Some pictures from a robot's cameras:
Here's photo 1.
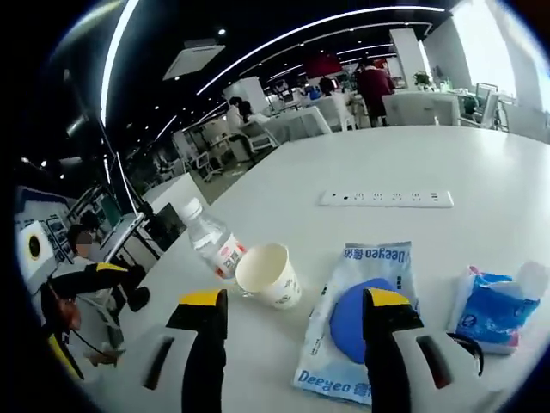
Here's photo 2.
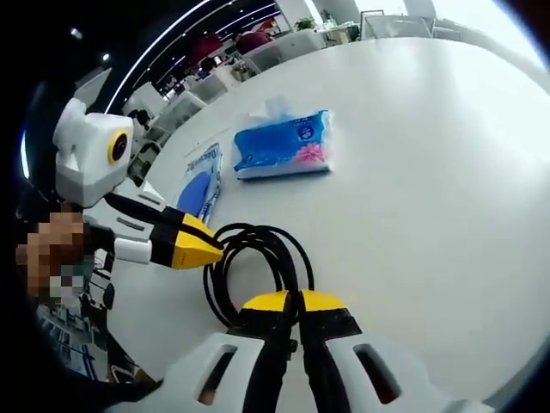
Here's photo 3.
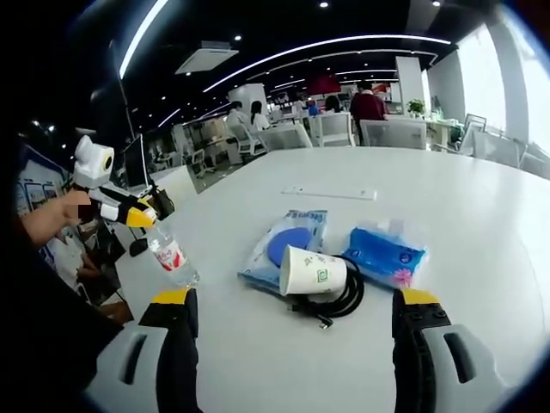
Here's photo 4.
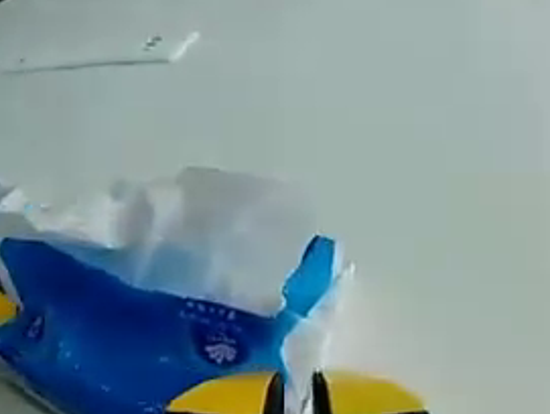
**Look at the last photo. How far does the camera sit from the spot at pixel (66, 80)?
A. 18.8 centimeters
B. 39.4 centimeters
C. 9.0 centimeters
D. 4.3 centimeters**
B.

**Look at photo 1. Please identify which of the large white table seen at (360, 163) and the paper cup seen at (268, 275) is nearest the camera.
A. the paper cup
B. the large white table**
A.

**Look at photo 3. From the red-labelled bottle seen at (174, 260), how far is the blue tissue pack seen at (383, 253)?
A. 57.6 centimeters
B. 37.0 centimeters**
B.

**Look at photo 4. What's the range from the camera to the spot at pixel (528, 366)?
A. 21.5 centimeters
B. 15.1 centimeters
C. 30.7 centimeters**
B.

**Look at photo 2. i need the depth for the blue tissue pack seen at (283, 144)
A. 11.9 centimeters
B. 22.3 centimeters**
B.

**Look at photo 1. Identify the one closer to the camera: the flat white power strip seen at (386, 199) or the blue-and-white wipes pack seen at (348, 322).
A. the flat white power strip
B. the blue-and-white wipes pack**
B.

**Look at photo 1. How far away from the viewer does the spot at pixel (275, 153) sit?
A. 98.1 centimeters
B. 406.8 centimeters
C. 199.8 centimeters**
A.

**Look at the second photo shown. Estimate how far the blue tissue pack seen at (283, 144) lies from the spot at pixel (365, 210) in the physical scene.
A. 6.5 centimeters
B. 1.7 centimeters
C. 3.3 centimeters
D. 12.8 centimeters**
D.

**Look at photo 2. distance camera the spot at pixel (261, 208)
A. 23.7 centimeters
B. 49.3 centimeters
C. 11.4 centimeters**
A.

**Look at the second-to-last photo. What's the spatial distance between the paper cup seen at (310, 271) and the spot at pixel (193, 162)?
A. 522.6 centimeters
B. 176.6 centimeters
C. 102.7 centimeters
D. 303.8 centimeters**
A.

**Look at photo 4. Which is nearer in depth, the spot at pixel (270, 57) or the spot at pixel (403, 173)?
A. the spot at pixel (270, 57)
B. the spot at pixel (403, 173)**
B.

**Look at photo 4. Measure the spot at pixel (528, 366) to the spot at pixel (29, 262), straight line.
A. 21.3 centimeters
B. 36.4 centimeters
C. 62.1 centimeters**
A.

